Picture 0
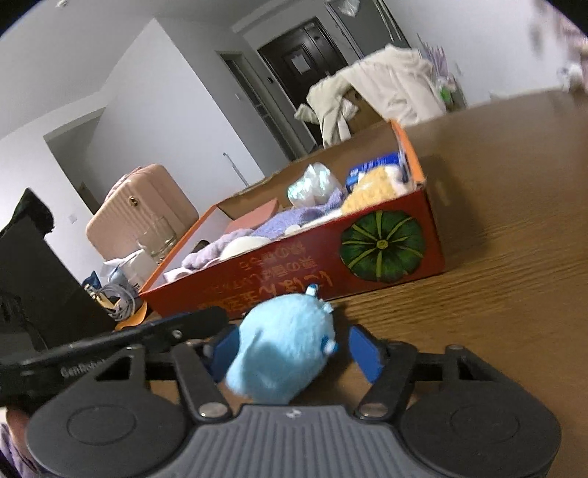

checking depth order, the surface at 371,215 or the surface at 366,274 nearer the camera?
the surface at 371,215

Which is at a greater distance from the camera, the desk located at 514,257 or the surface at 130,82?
the surface at 130,82

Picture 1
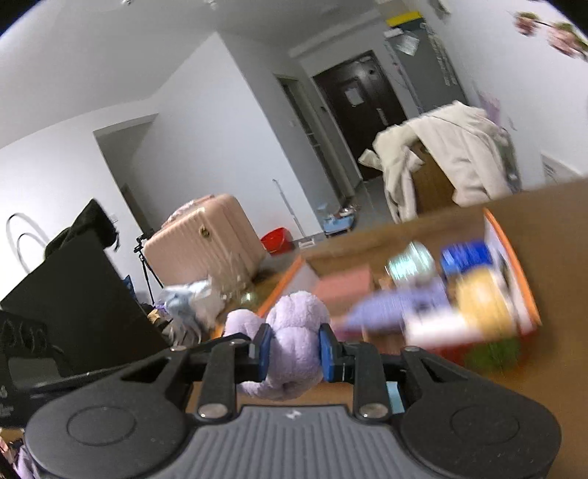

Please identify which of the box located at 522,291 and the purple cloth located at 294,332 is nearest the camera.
the purple cloth

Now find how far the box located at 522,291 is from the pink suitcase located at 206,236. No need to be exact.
62 cm

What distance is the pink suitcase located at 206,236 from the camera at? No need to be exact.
64 cm

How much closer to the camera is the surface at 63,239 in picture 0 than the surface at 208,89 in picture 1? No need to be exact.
55 cm

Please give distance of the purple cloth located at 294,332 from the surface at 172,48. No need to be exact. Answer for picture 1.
325 cm

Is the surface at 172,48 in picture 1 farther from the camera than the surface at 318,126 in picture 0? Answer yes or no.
no

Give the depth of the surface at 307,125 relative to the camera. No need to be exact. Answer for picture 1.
351 cm

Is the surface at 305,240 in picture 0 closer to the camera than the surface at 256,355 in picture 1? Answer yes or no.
no

